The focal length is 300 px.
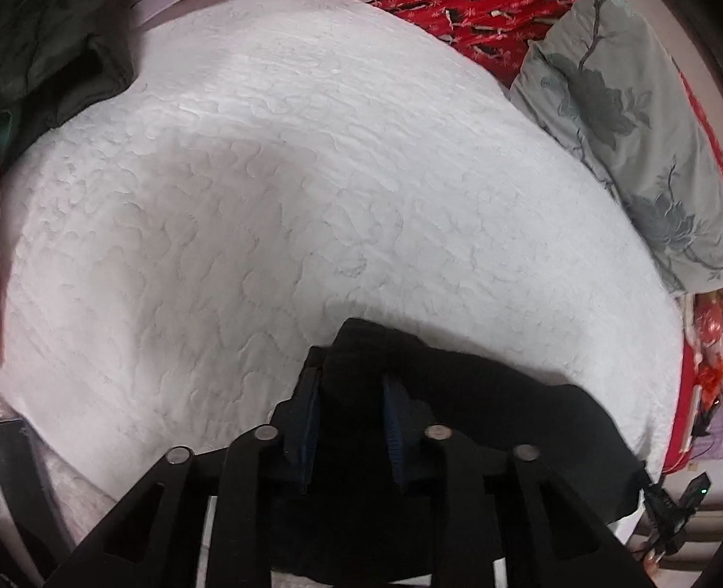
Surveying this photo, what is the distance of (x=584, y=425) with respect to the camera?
0.168m

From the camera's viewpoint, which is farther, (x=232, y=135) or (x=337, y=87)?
(x=337, y=87)

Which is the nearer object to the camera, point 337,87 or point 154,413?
point 154,413

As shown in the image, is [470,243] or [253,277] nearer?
[253,277]

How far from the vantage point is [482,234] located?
0.196 meters

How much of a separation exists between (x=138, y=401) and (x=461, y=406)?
0.177 metres

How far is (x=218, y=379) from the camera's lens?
0.419 feet

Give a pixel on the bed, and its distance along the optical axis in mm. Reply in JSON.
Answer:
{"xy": [267, 201], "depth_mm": 152}

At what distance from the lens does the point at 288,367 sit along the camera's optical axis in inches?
5.43

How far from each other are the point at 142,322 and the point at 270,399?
0.078 meters

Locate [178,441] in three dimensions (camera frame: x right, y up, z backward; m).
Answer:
(-0.095, -0.077, -0.118)

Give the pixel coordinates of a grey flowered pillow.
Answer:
(617,144)

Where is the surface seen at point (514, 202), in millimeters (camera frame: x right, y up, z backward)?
(130, 78, -218)

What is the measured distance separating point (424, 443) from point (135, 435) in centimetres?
15.1

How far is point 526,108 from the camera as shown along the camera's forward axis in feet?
0.959

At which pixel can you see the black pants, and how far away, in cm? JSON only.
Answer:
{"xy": [507, 393], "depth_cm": 16.1}

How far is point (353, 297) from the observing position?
0.154 meters

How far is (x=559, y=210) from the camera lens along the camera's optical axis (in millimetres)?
243

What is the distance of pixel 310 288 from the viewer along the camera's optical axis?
14.8 cm

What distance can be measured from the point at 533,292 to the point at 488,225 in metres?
0.063
